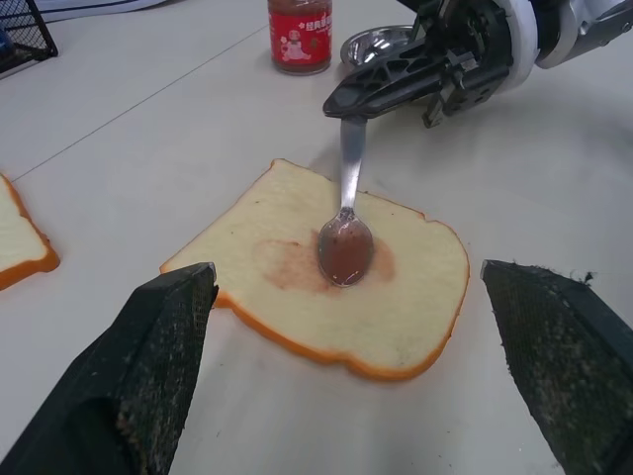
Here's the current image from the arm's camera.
(1) The surface at (x=281, y=251) closer than 40 centimetres to the lens? Return a boolean.
Solution: True
(2) Depth reading at the surface at (x=485, y=199)?
Solution: 25.0 centimetres
(3) Estimate how far from the lens the surface at (x=26, y=90) is.
Solution: 35.3 centimetres
